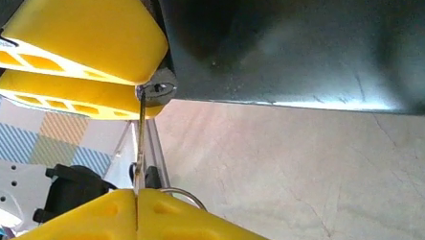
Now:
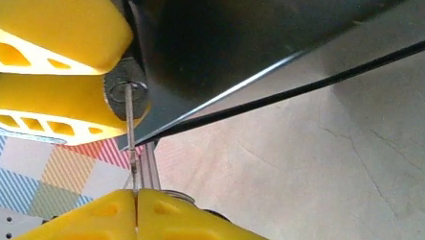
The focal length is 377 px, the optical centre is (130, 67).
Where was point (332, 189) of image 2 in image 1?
[332, 125]
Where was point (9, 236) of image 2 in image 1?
[13, 182]
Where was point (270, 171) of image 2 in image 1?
[269, 112]
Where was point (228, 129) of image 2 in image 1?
hidden
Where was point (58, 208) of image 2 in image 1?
[57, 160]
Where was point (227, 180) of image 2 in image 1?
[226, 124]
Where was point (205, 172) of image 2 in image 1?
[203, 118]
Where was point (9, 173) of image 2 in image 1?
[7, 126]
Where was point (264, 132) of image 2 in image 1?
hidden
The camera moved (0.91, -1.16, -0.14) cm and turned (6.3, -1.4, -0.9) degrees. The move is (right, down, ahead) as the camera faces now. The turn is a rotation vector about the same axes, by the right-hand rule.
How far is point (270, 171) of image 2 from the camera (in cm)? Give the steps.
Match in image 1: (269, 112)
Lens distortion: small
Without the rotation = (269, 112) rotated by (-6.3, 1.4, 0.9) degrees = (281, 158)
Disparity in y = 158 - 171 = -13 px
Pixels from centre = 158 - 67 = 91 px
Depth = (focal length · move down - pixels from centre · move ahead) / disparity = (377 · (-1.16) - 91 · (-0.14)) / (-13) = (-437.32 - (-12.74)) / (-13) = -424.58 / (-13) = 32.7 cm
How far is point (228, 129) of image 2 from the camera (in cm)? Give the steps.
Match in image 1: hidden, so can't triangulate
Estimated depth ≈ 42.2 cm
